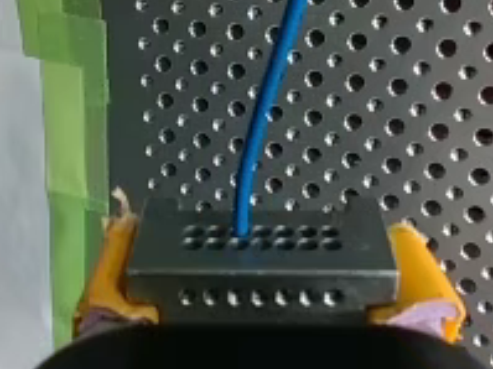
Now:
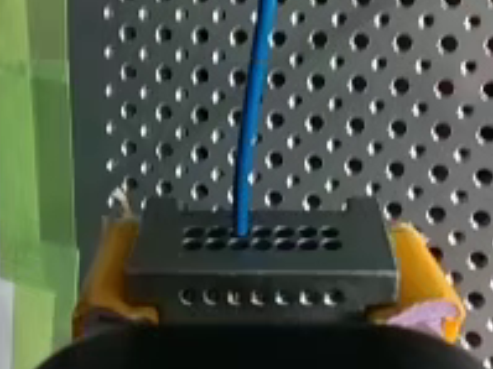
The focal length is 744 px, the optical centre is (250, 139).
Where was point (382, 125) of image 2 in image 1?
out of view
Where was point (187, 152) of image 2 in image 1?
out of view
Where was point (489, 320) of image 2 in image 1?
out of view
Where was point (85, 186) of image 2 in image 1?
out of view
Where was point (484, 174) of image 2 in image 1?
out of view
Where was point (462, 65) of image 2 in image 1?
out of view
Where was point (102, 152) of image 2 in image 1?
out of view
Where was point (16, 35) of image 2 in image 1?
out of view
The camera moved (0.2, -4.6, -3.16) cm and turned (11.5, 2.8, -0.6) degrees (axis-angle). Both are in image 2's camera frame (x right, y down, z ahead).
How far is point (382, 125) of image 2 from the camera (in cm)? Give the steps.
Match in image 1: out of view, so can't triangulate
Depth by eye ~ 35.6 cm
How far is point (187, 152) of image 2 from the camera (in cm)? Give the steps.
Match in image 1: out of view, so can't triangulate
Depth by eye ~ 38.7 cm
